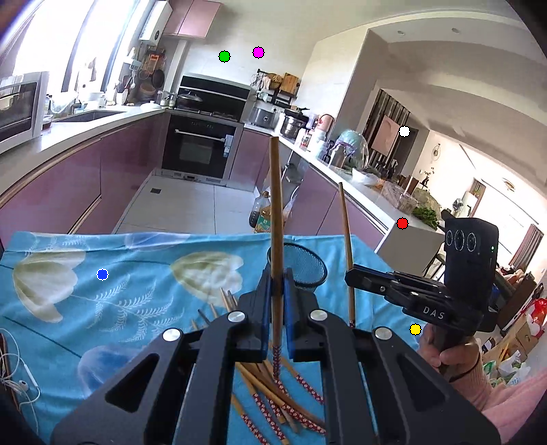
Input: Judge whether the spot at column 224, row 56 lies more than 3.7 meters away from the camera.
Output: No.
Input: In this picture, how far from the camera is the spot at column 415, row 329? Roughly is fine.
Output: About 0.4 meters.
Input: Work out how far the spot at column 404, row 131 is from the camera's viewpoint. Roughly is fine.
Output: About 3.5 meters.
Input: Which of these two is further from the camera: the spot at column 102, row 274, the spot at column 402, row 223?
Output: The spot at column 402, row 223.
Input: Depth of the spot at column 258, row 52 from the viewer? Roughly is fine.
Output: About 2.1 meters.
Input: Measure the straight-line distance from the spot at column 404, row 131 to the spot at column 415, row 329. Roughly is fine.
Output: About 4.5 meters.
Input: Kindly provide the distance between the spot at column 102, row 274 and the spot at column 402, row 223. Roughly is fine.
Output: About 1.0 meters.
